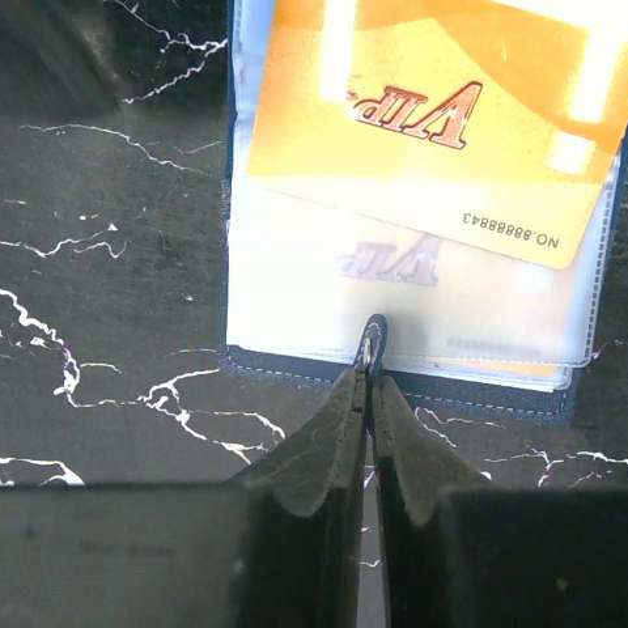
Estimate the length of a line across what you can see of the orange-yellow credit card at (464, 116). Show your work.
Physical span ≈ 8.5 cm
Edges: (266, 63), (613, 157)
Apparent span = √((613 - 266)² + (157 - 63)²) = 360 px
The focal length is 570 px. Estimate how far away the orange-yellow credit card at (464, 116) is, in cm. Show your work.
Distance = focal length · physical span / apparent span = 570 · 8.5 / 360 = 13.5 cm
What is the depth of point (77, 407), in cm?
18.6
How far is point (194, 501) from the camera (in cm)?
3.3
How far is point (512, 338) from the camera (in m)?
0.153
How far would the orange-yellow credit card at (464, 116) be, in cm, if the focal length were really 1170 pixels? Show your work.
Distance = focal length · physical span / apparent span = 1170 · 8.5 / 360 = 27.6 cm
